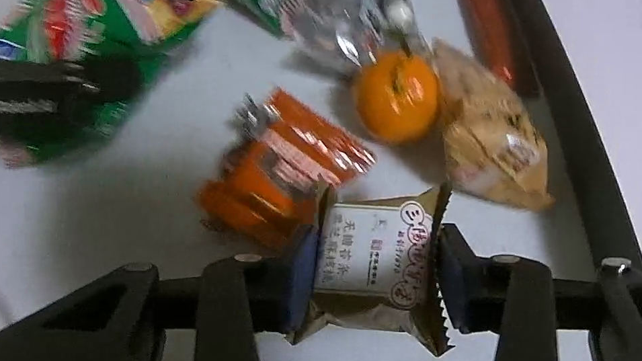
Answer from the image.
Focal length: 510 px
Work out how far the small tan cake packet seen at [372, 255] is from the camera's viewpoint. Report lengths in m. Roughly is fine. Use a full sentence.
The small tan cake packet seen at [372, 255] is at a depth of 0.14m.
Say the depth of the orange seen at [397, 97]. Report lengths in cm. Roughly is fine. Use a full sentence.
The camera is separated from the orange seen at [397, 97] by 23cm.
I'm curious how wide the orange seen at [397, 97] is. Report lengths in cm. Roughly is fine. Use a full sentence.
The orange seen at [397, 97] has a width of 4cm.
